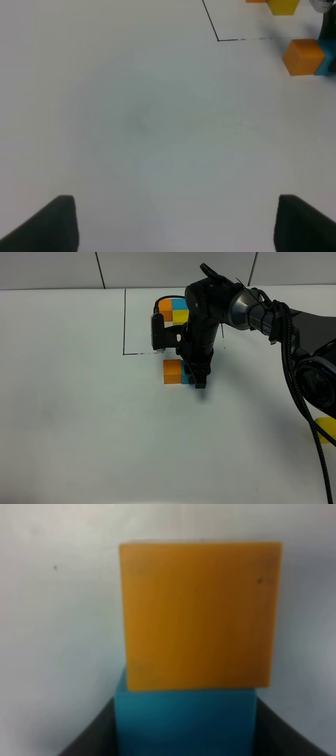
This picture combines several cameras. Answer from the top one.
Input: Looking at the image, does the orange block at x=302, y=57 sit to the right of the end effector?
Output: Yes.
Input: What forward advance puts the fingertips level with the orange block at x=302, y=57 in mm? Tell me briefly.
Output: About 367 millimetres, forward only.
